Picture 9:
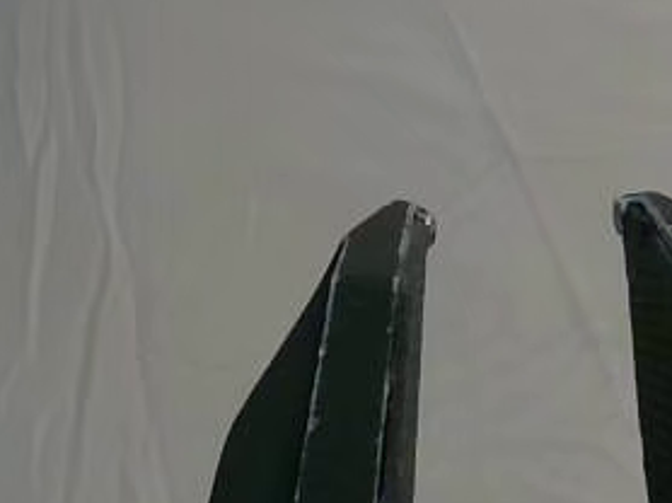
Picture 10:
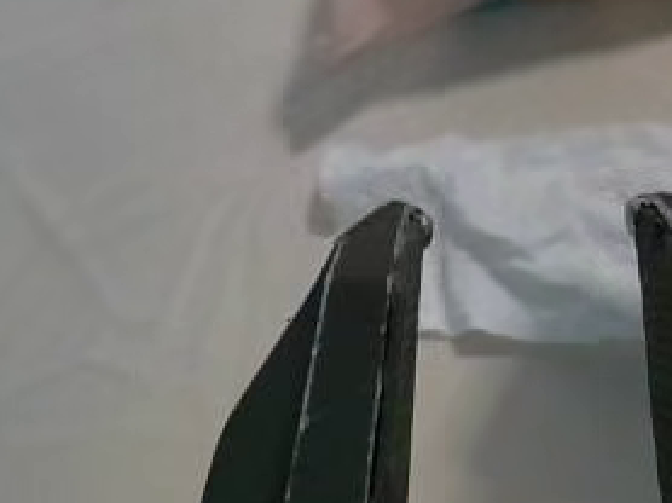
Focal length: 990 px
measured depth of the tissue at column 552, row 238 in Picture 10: 321mm
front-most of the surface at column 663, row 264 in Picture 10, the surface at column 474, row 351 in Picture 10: the surface at column 663, row 264 in Picture 10
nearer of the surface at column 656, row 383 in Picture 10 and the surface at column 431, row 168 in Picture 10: the surface at column 656, row 383 in Picture 10
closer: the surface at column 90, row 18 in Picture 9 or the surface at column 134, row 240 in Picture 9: the surface at column 134, row 240 in Picture 9
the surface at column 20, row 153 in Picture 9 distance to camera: 700mm
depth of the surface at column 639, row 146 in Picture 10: 333mm
